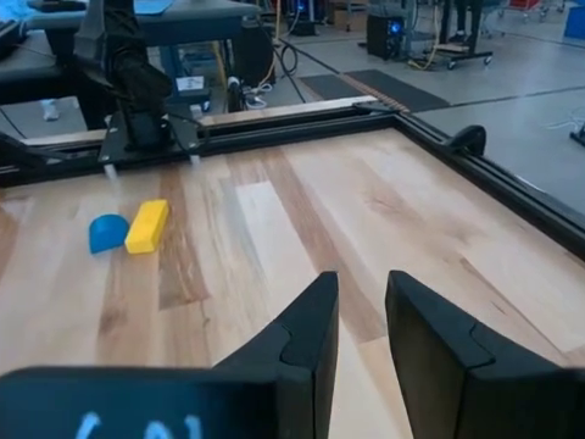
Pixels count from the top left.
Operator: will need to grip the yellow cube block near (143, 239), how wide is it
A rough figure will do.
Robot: 0.03 metres
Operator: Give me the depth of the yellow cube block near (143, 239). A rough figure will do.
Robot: 0.37 metres
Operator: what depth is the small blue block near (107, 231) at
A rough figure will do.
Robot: 0.38 metres
